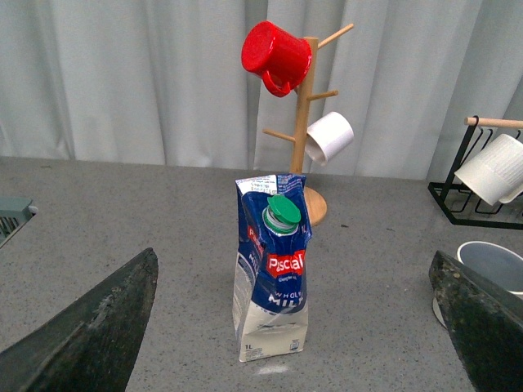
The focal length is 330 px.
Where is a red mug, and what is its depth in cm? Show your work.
Location: (279, 56)
Endpoints: (243, 44), (305, 74)
Size in pixels = sqrt((305 - 243)^2 + (74 - 44)^2) = 69 px
Physical size ≈ 9.2 cm
Depth = focal length * physical size / size in pixels = 330 * 9.2 / 69 = 44.0 cm
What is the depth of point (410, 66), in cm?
60.2
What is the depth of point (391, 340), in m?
0.395
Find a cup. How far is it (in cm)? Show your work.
Location: (493, 175)
Endpoints: (481, 150), (518, 195)
Size in pixels = sqrt((518 - 481)^2 + (195 - 150)^2) = 58 px
Physical size ≈ 10.0 cm
Depth = focal length * physical size / size in pixels = 330 * 10.0 / 58 = 56.9 cm
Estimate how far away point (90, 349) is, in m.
0.068
